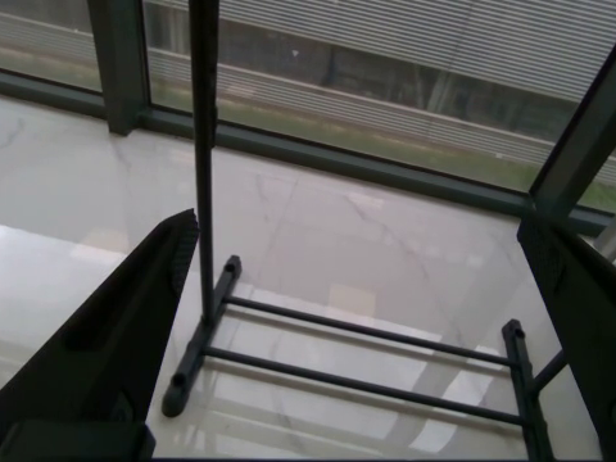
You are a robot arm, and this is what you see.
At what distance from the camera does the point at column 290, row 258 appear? It's 1161 mm away.
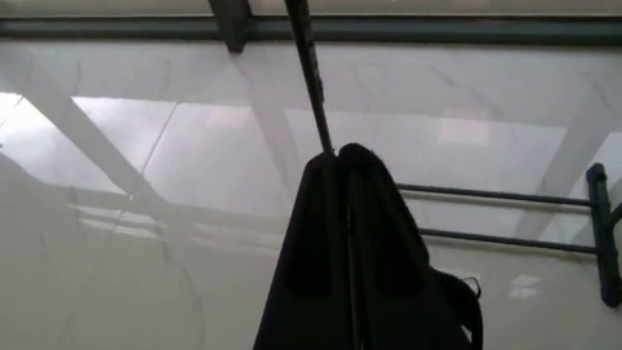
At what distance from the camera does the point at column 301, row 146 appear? It's 1496 mm away.
